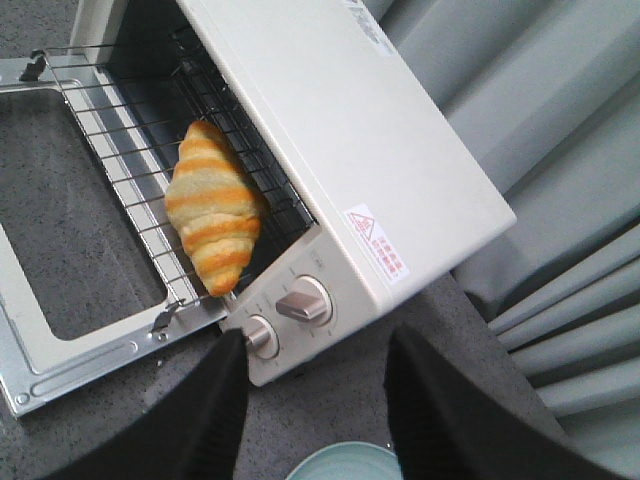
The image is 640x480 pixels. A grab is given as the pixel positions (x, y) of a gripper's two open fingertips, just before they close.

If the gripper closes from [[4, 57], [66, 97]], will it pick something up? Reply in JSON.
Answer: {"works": true}

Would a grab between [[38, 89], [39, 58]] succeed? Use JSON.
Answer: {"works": true}

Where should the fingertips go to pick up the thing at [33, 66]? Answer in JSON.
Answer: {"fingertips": [[14, 74], [57, 73]]}

